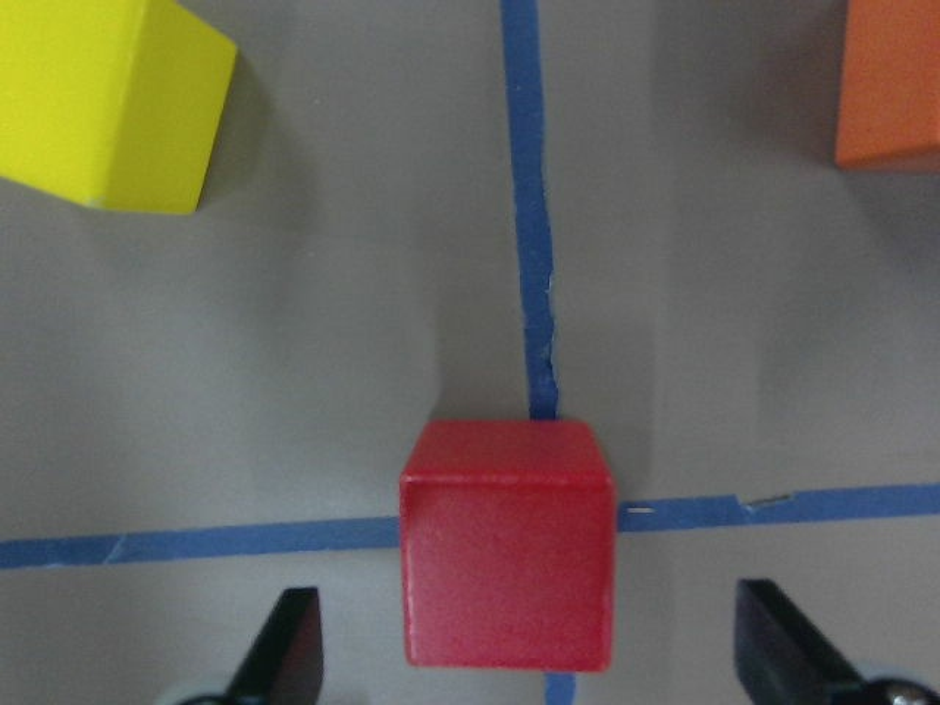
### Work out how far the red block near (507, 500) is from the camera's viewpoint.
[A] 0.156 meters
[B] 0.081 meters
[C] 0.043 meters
A

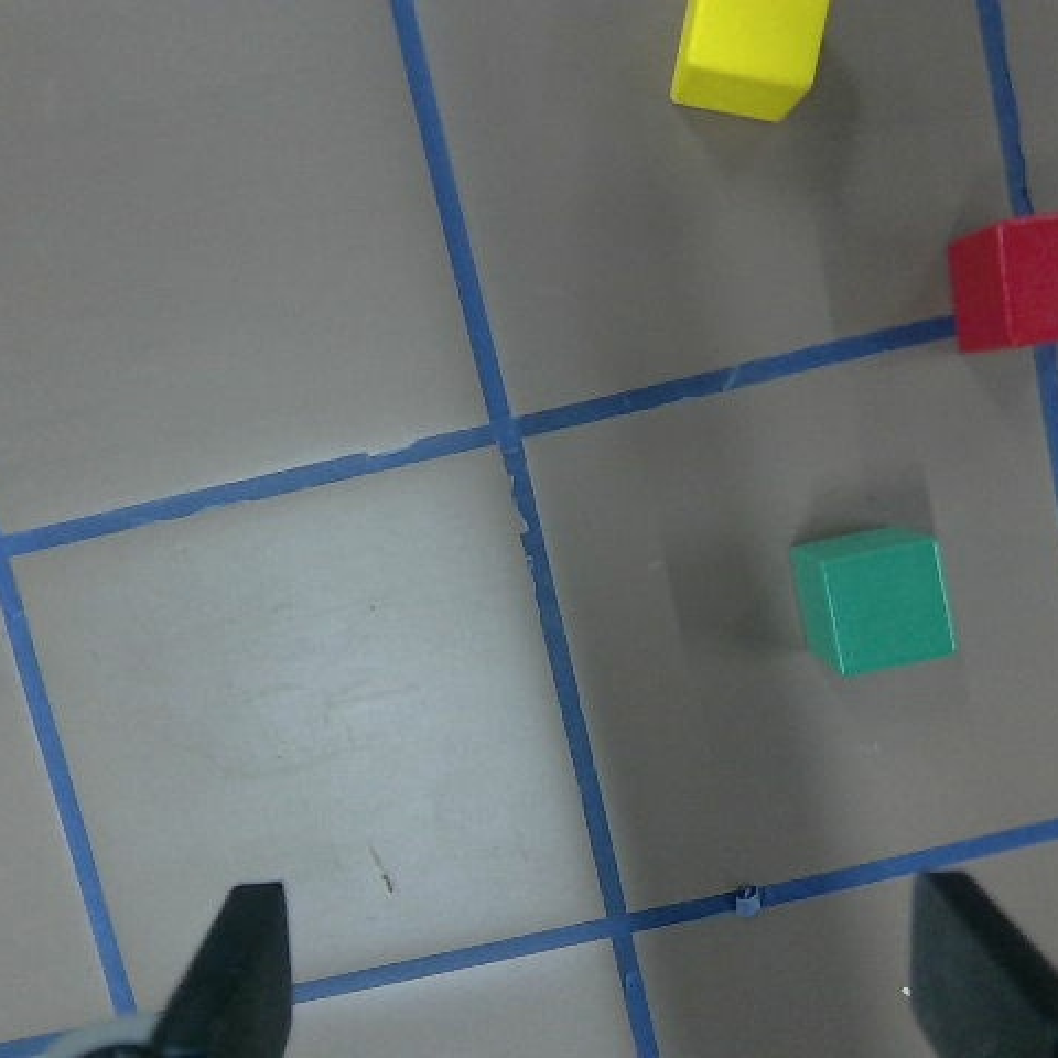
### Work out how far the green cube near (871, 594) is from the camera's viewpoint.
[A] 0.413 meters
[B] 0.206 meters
A

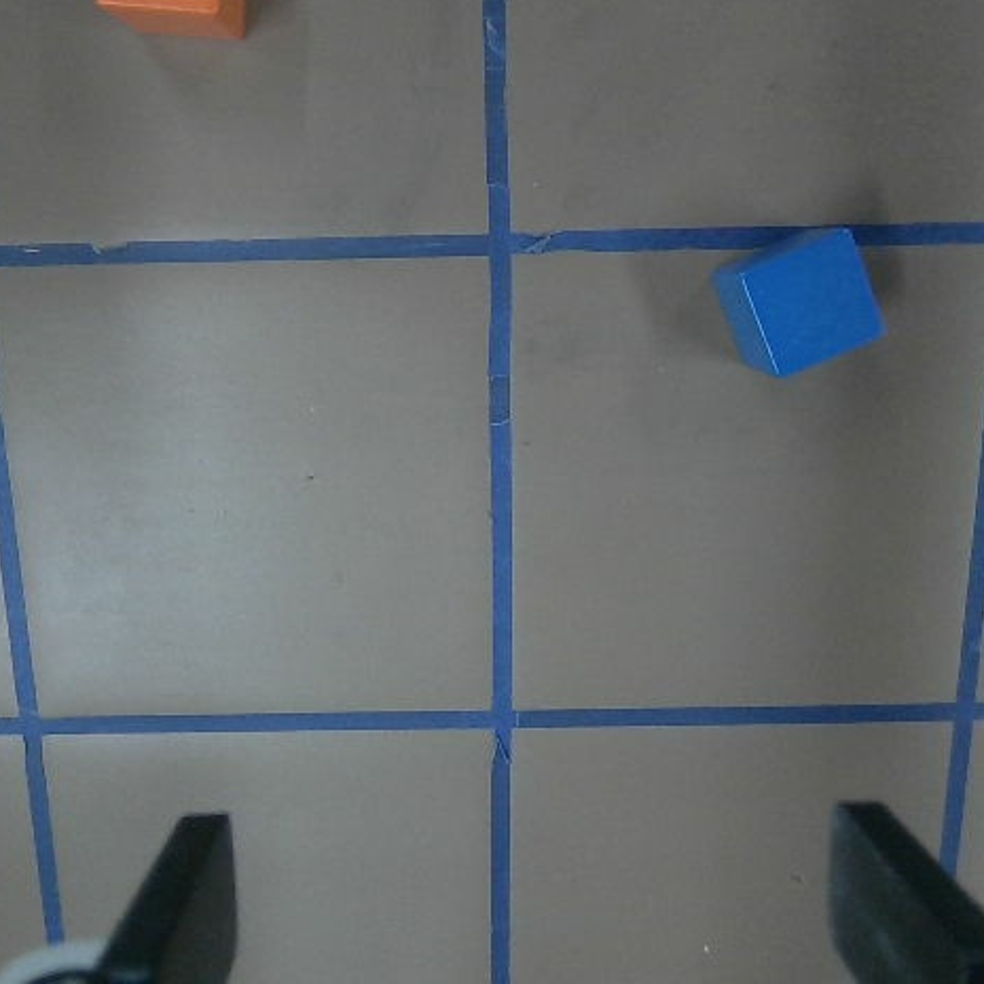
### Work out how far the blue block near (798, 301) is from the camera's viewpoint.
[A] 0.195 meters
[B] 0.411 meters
B

